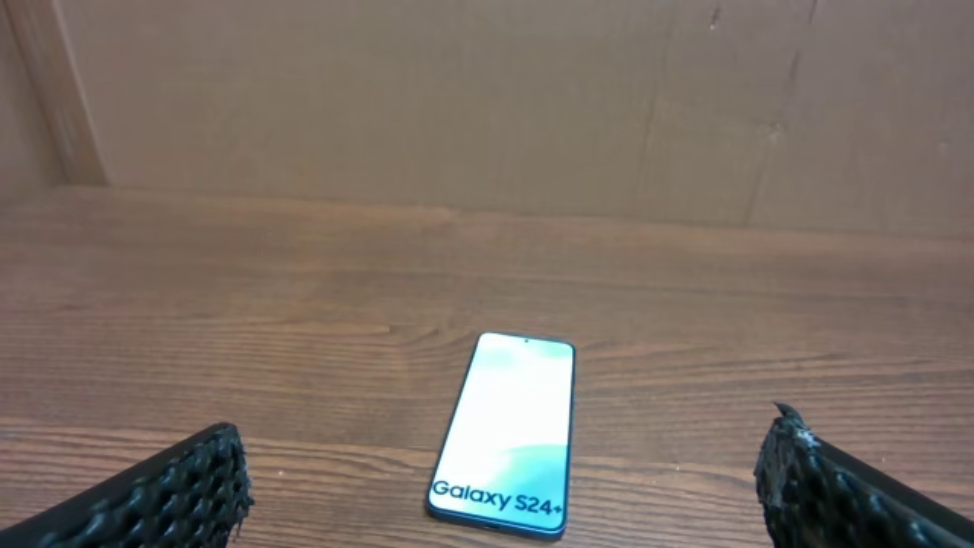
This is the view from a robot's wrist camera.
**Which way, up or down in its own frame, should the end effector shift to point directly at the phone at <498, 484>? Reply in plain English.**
In gripper coordinates, the vertical direction toward the phone at <498, 484> is down.

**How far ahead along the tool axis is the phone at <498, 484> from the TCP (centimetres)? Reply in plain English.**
Depth-wise, along the approach, the phone at <498, 484> lies in front of the fingers by 12.2 cm.

